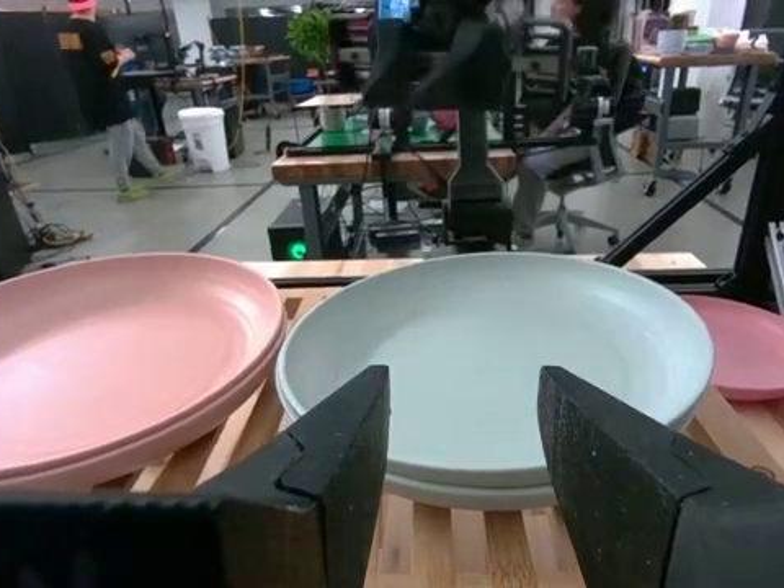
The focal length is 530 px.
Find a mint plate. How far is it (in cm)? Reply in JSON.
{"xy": [472, 484], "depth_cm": 17.1}
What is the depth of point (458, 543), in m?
0.19
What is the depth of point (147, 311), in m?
0.34
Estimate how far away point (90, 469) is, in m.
0.20
